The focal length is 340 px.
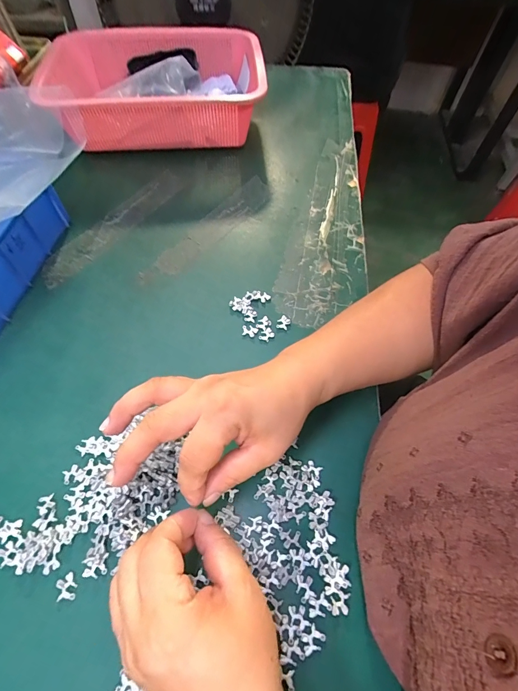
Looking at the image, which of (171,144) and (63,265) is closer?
(63,265)

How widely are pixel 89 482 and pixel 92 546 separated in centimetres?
4.6

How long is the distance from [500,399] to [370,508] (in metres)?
0.107

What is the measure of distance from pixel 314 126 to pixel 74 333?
0.464m

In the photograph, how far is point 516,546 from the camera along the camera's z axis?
15.6 centimetres

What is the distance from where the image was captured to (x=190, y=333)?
346mm

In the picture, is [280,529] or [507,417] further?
[280,529]

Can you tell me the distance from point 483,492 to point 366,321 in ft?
0.479

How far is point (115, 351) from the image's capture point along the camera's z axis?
0.332 m

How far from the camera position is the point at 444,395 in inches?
8.95

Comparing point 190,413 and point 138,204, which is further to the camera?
point 138,204

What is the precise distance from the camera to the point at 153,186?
0.458 metres

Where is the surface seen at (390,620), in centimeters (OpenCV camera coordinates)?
(8.0, 16.8, 20.7)

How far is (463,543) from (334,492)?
0.108 meters

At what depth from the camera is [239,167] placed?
1.583 feet

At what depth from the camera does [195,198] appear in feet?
1.472

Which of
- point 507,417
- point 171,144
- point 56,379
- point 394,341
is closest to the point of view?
point 507,417

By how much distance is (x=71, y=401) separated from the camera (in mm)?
306

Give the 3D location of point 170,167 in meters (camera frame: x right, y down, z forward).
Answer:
(-0.123, -0.248, 0.472)

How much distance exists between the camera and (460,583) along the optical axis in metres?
0.168

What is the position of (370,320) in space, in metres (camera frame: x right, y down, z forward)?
(0.092, -0.021, 0.279)

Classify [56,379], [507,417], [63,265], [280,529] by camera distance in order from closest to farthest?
[507,417] < [280,529] < [56,379] < [63,265]

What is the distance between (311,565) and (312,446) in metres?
0.084
